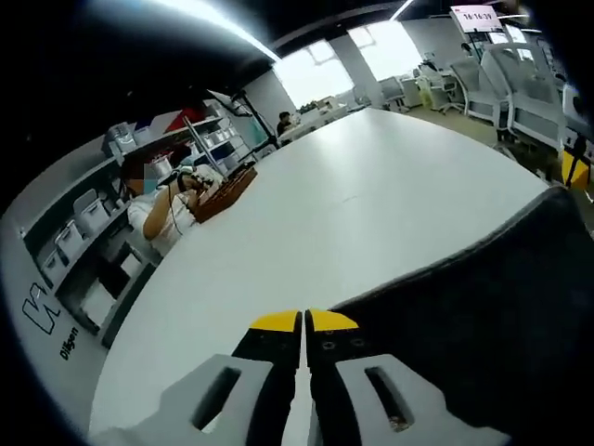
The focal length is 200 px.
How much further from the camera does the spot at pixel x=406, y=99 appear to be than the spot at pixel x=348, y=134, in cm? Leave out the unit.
290.3
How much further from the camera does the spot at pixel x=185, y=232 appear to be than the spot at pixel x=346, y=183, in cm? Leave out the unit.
54.2
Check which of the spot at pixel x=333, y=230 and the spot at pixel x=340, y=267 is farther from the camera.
spot at pixel x=333, y=230
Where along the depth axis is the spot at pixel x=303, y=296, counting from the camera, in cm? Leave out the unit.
21.6
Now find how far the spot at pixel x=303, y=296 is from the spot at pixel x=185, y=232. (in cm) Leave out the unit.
95.1
